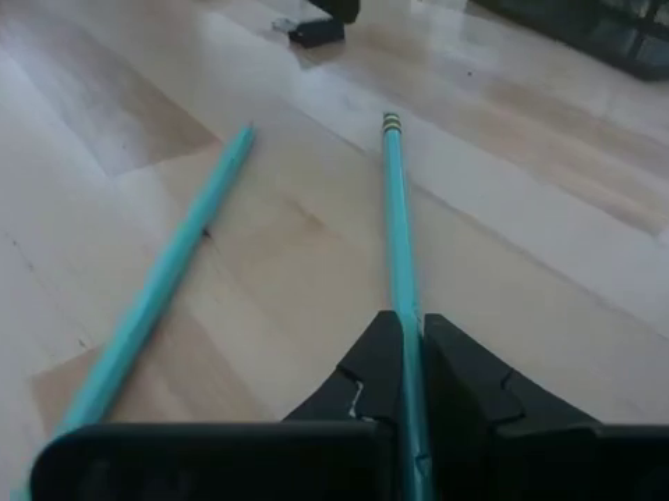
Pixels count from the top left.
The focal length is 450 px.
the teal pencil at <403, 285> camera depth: 119mm
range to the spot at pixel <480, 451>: 61mm
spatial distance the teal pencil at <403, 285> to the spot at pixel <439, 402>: 43mm
